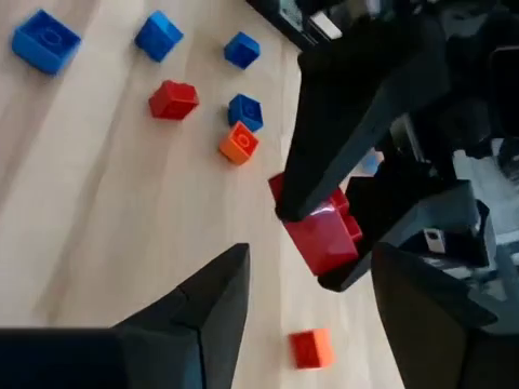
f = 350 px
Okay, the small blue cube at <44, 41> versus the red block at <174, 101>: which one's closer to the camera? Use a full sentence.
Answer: Out of the small blue cube at <44, 41> and the red block at <174, 101>, closest to the camera is the small blue cube.
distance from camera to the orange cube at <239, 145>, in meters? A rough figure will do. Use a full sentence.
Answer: In this image, the depth of the orange cube at <239, 145> is roughly 0.35 m.
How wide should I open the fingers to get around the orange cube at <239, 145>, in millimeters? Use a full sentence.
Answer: Measured across, the orange cube at <239, 145> comes to 31 mm.
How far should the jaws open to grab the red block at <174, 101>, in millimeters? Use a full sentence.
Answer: The red block at <174, 101> has a width of 41 mm.
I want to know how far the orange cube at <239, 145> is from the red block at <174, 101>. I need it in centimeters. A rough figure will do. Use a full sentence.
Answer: Going straight from the orange cube at <239, 145> to the red block at <174, 101> covers 8 cm.
